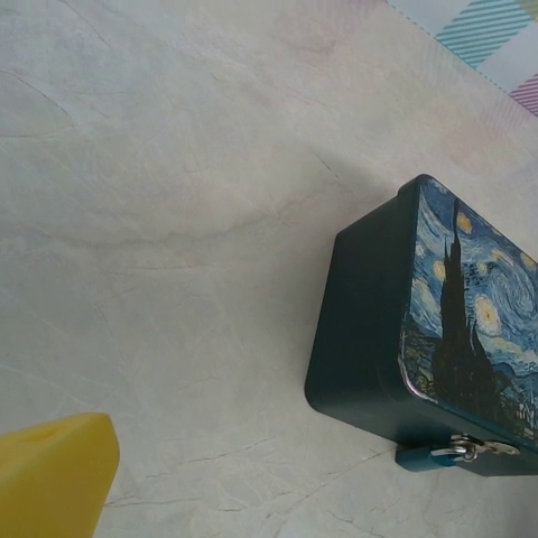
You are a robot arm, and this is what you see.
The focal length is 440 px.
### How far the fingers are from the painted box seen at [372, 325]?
around 12.2 cm

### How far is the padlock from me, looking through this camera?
around 23.7 cm

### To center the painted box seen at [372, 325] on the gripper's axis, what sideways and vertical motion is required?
right 1.9 cm, down 4.5 cm

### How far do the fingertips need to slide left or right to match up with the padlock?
right 7.1 cm

